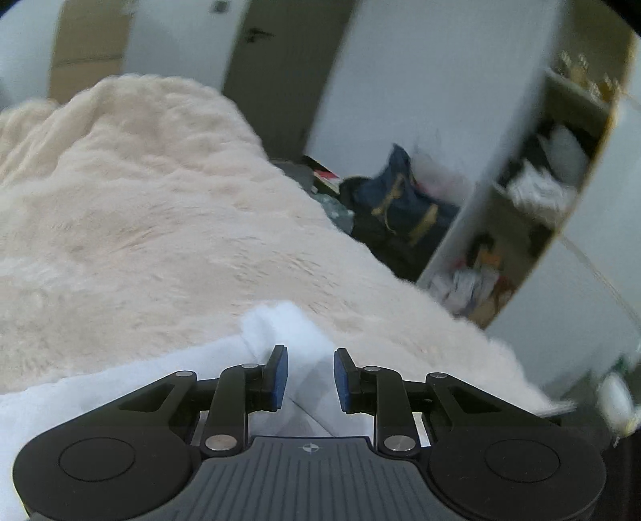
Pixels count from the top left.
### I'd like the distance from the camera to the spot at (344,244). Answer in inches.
approx. 16.8 inches

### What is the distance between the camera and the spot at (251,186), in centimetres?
approx. 48.2 centimetres

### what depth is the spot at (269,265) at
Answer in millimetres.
approx. 242 millimetres

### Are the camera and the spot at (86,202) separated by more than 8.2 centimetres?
yes

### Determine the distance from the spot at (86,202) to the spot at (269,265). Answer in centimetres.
approx. 16.9 centimetres

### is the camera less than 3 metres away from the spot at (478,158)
yes

